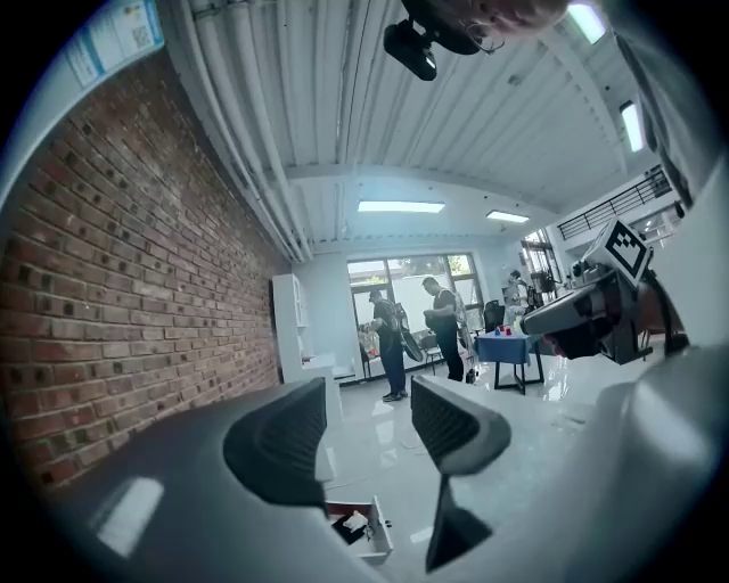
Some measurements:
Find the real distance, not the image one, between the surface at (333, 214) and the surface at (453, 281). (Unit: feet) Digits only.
10.7
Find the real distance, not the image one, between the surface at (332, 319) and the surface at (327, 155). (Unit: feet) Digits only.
8.3
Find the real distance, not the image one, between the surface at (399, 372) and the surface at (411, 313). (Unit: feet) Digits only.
5.9
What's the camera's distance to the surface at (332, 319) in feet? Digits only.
10.3
